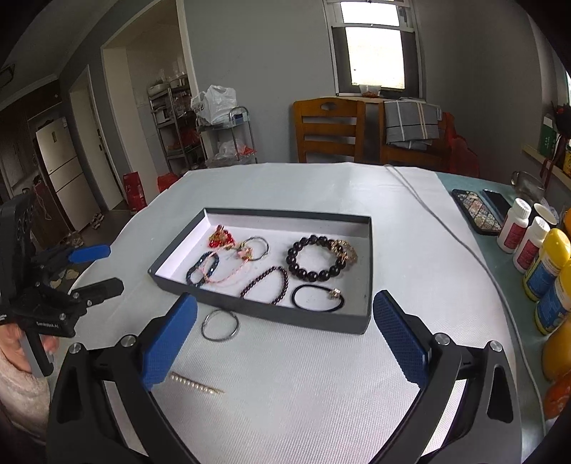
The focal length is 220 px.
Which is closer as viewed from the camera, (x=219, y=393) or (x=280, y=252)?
(x=219, y=393)

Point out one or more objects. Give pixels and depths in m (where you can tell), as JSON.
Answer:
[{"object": "thin metal ring", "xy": [220, 325]}, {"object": "black hair tie", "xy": [318, 298]}, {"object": "dark patterned case", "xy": [476, 211]}, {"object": "pearl hair pin", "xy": [196, 384], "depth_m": 0.180}, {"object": "dark tray", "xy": [264, 309], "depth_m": 0.223}, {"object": "cable", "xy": [446, 228]}]

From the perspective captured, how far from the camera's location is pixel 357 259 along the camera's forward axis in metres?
0.296

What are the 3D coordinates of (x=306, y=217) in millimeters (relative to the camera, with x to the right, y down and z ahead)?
(36, -26, 340)

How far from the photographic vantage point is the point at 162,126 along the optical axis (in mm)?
2074

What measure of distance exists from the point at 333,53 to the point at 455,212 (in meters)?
1.131

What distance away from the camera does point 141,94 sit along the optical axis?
5.635ft

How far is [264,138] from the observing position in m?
1.323

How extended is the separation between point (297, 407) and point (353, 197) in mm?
384

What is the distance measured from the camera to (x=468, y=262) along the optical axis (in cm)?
24.9

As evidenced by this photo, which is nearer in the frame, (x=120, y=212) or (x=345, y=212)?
(x=345, y=212)

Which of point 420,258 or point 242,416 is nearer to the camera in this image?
point 242,416

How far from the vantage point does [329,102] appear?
1040 millimetres

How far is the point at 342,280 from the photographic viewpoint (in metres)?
0.272

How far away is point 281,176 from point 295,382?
476mm

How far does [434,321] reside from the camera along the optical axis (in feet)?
0.652

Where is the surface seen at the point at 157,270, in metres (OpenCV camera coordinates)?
(-0.190, 0.055, 0.289)

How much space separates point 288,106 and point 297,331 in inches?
50.24
